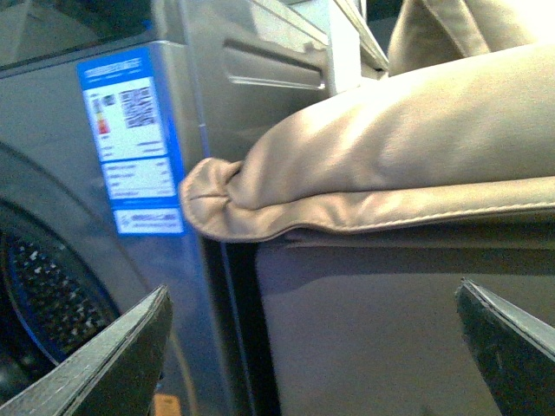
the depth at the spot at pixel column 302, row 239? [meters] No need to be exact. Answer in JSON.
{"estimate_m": 0.27}
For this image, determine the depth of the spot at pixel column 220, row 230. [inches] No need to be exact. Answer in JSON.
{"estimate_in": 9}
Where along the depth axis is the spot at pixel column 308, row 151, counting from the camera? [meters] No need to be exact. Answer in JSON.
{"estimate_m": 0.25}
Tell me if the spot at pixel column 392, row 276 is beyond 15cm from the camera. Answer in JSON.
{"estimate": true}
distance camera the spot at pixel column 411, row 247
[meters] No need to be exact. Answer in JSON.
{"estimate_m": 0.24}
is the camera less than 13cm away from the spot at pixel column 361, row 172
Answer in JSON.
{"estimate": false}
